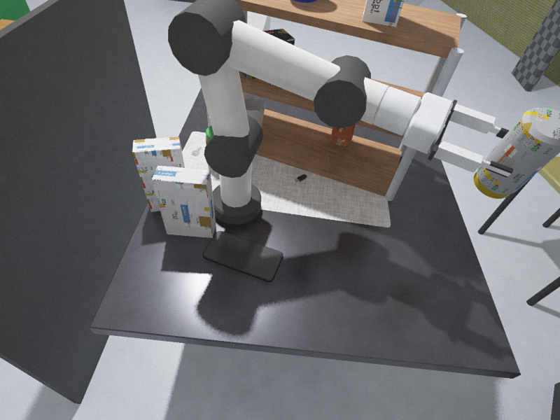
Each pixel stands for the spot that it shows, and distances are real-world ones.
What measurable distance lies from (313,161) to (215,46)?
47.7 cm

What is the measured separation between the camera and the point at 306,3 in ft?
2.246

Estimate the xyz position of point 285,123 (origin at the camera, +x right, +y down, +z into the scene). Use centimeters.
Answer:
(1.6, -26.0, 101.7)

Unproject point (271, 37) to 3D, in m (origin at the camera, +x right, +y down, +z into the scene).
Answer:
(-0.014, -0.269, 0.527)

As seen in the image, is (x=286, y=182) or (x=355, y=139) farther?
(x=355, y=139)

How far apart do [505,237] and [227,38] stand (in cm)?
172.3

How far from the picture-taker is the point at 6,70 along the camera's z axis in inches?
25.70

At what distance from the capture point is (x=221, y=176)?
70.4cm

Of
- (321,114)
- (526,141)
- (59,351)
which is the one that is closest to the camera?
(526,141)

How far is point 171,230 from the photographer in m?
0.725

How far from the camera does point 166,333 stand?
1.953 feet

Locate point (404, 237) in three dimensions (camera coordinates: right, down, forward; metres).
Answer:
(0.288, 0.064, 0.782)

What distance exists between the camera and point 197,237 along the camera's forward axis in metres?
0.737

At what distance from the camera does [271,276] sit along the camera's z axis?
67.7cm

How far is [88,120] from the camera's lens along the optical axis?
0.940 meters

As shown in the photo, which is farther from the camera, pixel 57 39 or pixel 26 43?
pixel 57 39

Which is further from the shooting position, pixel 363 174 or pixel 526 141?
pixel 363 174

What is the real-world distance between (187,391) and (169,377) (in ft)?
0.261

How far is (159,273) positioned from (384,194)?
0.565 m

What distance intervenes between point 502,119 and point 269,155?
2.262m

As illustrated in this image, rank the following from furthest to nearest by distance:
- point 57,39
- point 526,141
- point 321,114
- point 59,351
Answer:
point 59,351 > point 57,39 > point 321,114 > point 526,141

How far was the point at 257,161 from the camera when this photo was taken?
91.8cm

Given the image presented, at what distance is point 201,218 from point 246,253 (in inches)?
4.61
